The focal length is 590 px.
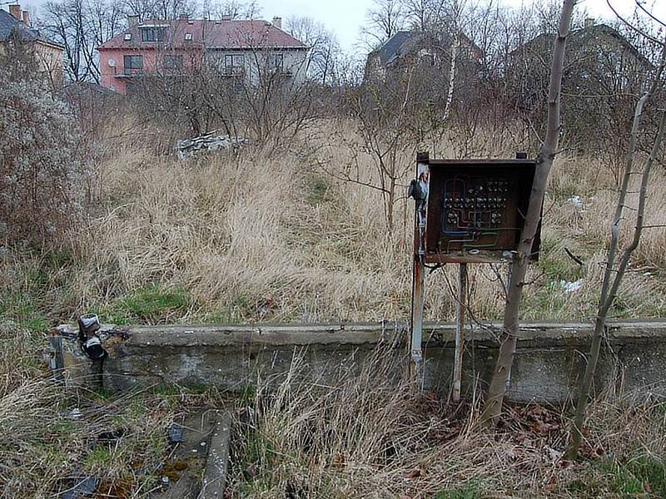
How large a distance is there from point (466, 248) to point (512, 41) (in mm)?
10827

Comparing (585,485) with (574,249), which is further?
(574,249)

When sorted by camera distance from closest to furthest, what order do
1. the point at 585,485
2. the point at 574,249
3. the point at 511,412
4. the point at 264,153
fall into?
the point at 585,485 < the point at 511,412 < the point at 574,249 < the point at 264,153

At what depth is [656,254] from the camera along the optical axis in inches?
197

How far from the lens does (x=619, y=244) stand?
5273 millimetres

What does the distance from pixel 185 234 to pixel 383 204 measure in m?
2.04

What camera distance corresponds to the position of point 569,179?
25.6 feet

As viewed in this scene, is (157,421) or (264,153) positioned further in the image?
(264,153)

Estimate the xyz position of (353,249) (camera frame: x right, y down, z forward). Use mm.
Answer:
(176, 4, 5109)

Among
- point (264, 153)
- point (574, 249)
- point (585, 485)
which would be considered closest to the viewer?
point (585, 485)

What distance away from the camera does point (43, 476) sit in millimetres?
2377

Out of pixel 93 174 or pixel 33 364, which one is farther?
pixel 93 174

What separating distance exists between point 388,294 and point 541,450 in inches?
62.5

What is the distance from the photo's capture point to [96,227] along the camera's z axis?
16.2 ft

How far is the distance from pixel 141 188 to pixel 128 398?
13.1 ft

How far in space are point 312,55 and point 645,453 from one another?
10.9 meters

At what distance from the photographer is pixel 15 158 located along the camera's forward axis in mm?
4484

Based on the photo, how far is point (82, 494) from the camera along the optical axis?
232 centimetres

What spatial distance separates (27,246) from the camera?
4656mm

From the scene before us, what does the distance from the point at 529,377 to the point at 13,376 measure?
8.84ft

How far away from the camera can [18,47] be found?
692 centimetres

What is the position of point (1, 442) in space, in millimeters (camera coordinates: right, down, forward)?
(-1405, 820, 2514)

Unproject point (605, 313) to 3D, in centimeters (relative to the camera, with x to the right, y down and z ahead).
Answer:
(114, 27, 248)
